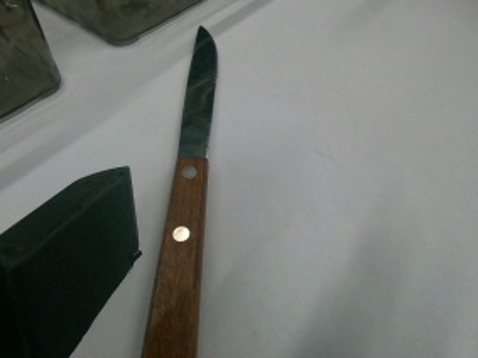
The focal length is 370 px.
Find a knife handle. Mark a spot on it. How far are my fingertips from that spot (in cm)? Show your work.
Where the fingertips would meet: pixel (312, 176), depth: about 11.2 cm
Knife handle: pixel (173, 320), depth: about 11.0 cm
Forward = object depth - fingertip depth = 11.0 - 11.2 = -0.2 cm
Right of the fingertips: about -4.2 cm
Down from the fingertips: about 4.3 cm
Distance = sqrt(forward^2 + right^2 + down^2) = sqrt((-0.2)^2 + (-4.2)^2 + 4.3^2) = 6.0 cm
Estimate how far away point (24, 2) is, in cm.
14.6
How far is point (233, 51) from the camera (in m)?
0.214
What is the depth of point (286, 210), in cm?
15.0
